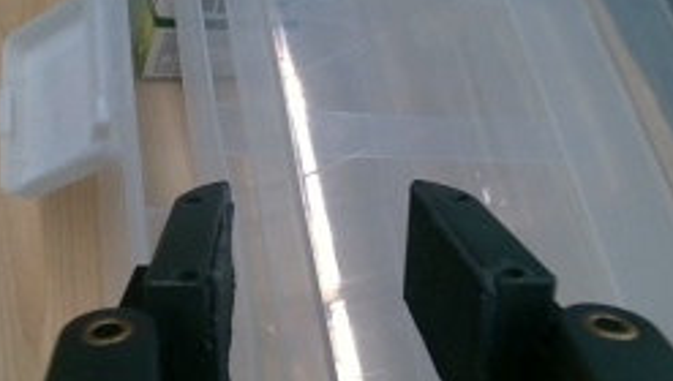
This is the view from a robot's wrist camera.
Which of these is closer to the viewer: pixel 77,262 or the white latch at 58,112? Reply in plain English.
Of the two, pixel 77,262 and the white latch at 58,112, the one nearest the camera is the white latch at 58,112.
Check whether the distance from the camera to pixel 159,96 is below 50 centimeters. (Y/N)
Y
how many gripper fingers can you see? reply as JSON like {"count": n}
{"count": 2}
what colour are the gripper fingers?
The gripper fingers are black.
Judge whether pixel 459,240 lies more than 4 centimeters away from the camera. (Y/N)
Y
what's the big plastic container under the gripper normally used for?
storing or carrying things
